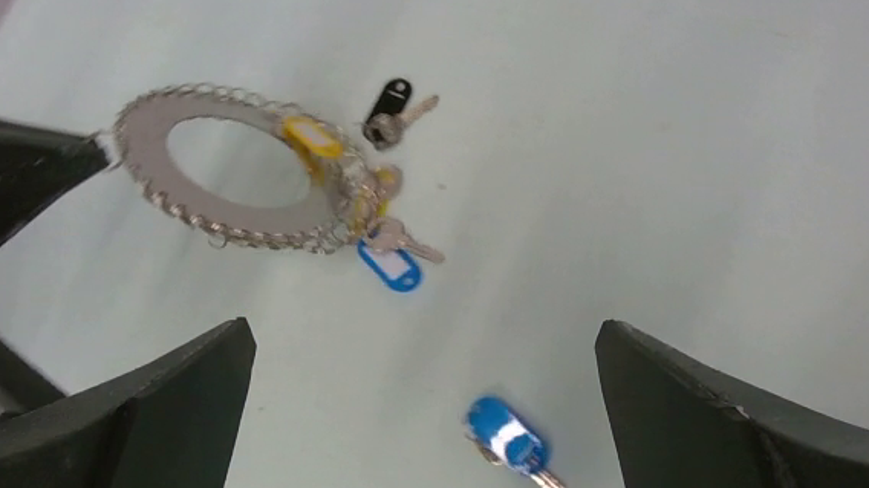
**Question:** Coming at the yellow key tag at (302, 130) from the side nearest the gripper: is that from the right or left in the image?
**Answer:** right

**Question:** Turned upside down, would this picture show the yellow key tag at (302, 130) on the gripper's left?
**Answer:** no

